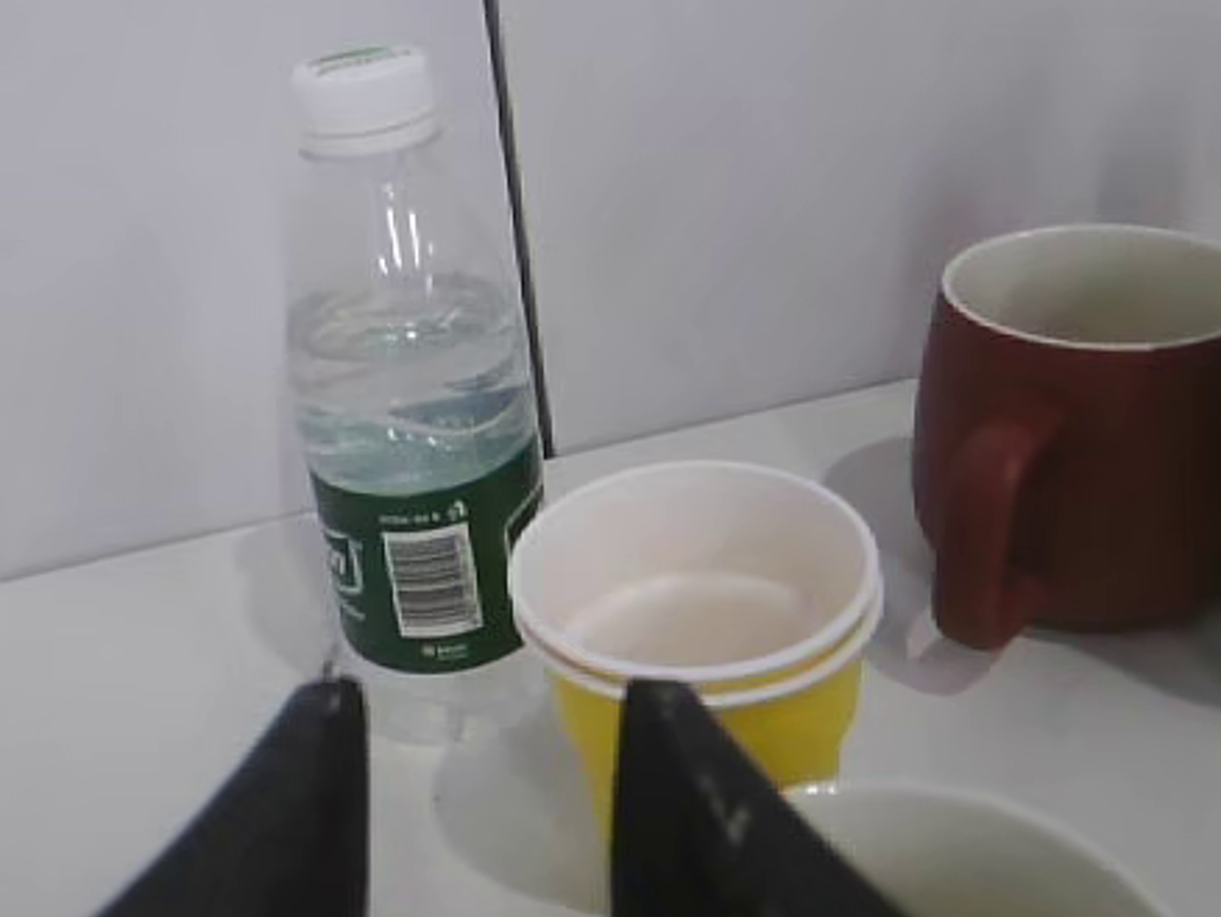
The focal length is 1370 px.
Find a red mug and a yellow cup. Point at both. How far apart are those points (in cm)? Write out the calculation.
Red mug: at (1096, 419), depth ≈ 32.4 cm
Yellow cup: at (712, 631), depth ≈ 29.5 cm
Gap in the image plane ≈ 10.6 cm
Depth gap = 32.4 − 29.5 = 2.9 cm
Straight-line distance = √(gap in the image plane² + depth gap²) = √(10.6² + 2.9²) = 11.0 cm
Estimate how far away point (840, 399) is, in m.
0.490
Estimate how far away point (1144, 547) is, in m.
0.337
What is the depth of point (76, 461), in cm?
44.3
